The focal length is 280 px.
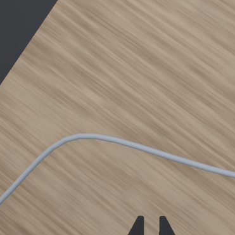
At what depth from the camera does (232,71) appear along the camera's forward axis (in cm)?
18.8

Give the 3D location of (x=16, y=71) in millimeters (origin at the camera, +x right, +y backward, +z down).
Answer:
(-78, -226, -36)

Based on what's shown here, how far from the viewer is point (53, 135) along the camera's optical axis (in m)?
0.219

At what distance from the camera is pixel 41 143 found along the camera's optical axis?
0.222 m

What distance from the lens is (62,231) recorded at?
0.717 ft

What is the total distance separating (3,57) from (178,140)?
0.489ft

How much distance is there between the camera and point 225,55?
18.9cm

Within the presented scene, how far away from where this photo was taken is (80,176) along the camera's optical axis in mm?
215

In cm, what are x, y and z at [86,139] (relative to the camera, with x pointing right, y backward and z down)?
(-2.3, -21.0, 1.6)

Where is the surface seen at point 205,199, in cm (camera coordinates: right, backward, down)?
(6.2, -19.4, 5.8)

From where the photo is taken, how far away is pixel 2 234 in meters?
0.230

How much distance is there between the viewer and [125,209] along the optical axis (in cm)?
20.7

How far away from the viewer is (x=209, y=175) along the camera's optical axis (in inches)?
7.60
